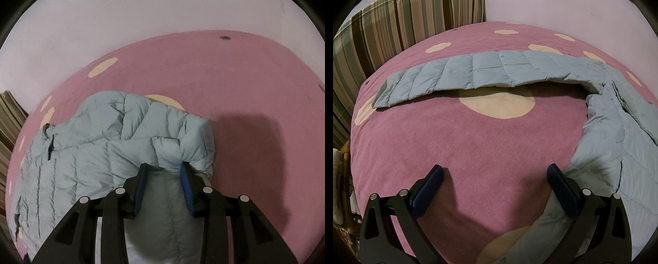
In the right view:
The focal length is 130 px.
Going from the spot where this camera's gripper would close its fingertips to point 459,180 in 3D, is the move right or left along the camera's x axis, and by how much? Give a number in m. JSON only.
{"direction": "left", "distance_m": 0.031}

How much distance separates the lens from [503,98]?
0.155m

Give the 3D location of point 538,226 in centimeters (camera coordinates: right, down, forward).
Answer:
(3.4, 7.5, 7.4)

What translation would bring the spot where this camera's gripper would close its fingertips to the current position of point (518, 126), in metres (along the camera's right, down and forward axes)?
(0.025, -0.040, 0.000)

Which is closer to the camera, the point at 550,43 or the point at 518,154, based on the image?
the point at 518,154

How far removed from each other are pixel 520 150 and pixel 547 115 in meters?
0.059

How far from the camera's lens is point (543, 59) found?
203 millimetres

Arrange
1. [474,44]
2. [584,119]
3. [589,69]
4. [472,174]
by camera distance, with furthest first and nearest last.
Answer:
[474,44] > [589,69] > [584,119] > [472,174]

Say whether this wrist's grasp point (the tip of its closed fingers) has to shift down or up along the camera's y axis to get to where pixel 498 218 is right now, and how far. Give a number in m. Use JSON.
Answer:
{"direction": "down", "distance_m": 0.034}

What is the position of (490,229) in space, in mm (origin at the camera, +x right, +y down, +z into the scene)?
(-4, 77, 77)

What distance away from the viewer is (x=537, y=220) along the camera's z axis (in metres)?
0.079

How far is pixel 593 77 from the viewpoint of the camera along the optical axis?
0.161 meters

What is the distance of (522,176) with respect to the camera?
0.102 m

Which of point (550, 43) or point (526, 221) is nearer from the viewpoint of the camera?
point (526, 221)

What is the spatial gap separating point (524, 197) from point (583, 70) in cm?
24.5

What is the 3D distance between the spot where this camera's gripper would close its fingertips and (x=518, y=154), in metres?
0.030

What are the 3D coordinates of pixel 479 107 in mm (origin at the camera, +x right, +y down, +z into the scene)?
(-19, -29, 147)

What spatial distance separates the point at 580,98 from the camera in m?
0.161

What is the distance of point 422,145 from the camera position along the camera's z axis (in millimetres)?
119

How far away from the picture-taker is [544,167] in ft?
0.346

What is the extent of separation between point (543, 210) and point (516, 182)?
0.035m

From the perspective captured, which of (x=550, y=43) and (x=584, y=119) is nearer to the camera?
(x=584, y=119)

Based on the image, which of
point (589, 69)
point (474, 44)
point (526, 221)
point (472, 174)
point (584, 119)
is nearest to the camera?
point (526, 221)

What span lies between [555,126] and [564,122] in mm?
15

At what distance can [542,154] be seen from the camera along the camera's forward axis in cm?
11.3

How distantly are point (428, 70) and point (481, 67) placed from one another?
0.100m

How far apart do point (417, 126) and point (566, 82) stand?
0.665 feet
